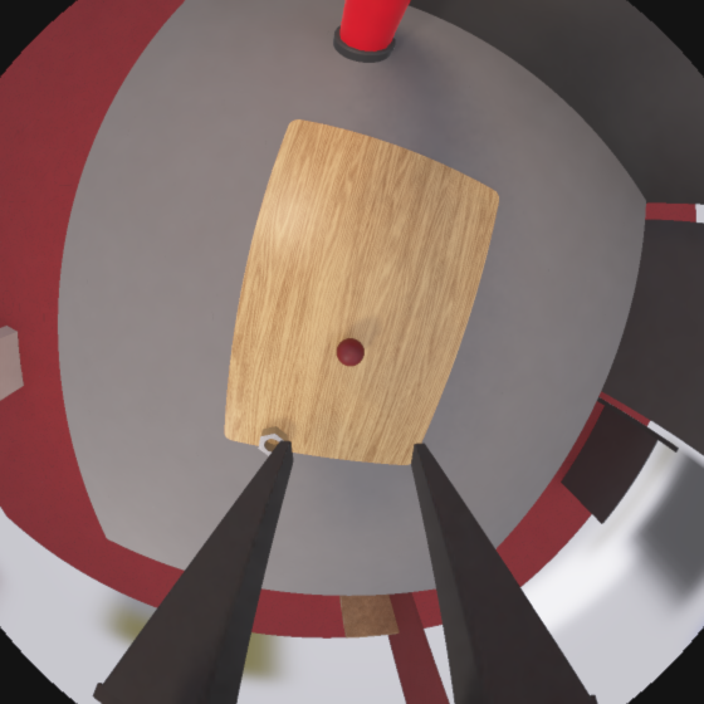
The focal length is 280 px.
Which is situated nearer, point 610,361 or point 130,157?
point 130,157

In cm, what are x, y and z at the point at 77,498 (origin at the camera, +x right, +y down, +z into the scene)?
(-231.8, 123.6, 126.9)

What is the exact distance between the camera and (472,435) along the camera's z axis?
452 millimetres

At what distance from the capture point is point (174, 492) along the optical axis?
0.407 m

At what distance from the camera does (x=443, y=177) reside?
12.30 inches

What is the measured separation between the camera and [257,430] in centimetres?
38.6

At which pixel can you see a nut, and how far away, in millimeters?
[270,434], 369 millimeters

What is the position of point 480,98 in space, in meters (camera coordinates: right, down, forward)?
(0.204, -0.401, 0.274)

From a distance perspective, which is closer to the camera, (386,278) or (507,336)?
(386,278)

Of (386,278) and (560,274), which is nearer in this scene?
(386,278)

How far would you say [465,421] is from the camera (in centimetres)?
43.9

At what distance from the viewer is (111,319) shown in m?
0.303

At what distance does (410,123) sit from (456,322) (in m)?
0.294

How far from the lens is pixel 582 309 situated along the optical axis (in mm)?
413

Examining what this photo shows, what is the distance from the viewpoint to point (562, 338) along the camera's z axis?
1.388 ft

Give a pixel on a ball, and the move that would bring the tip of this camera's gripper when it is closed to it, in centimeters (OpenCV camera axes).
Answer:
(350, 352), offset (-0.2, -4.5, 21.2)

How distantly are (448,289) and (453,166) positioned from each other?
0.593 ft

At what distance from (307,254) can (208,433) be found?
303 mm

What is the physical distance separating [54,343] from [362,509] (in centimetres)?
184.9
